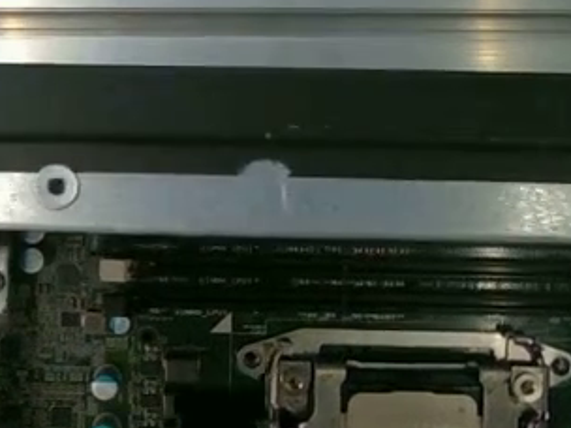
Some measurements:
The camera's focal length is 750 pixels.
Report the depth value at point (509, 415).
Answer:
about 243 millimeters
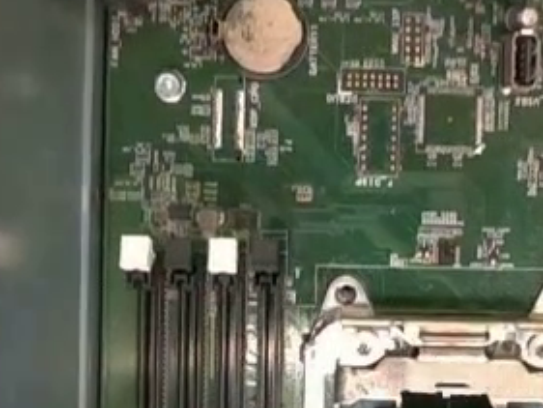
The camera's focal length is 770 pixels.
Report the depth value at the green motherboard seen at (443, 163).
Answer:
about 198 millimeters
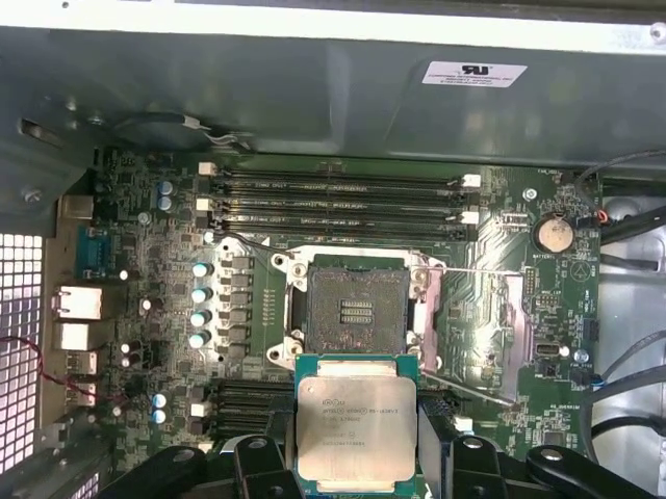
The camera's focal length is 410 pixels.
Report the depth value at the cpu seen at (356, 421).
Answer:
about 144 millimeters
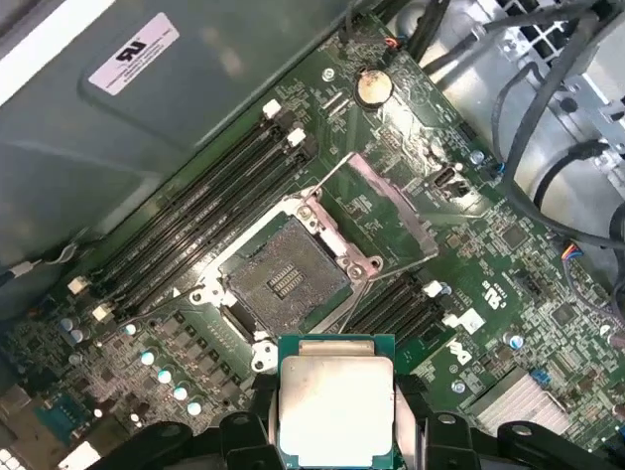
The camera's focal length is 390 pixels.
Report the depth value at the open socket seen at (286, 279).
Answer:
about 237 millimeters
